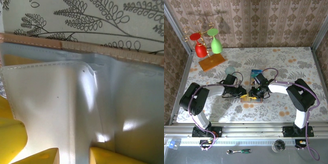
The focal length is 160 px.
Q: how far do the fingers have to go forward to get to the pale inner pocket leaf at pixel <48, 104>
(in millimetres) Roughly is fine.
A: 13 millimetres
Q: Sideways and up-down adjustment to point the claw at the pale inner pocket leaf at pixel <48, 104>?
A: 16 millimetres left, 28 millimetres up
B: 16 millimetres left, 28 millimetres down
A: A
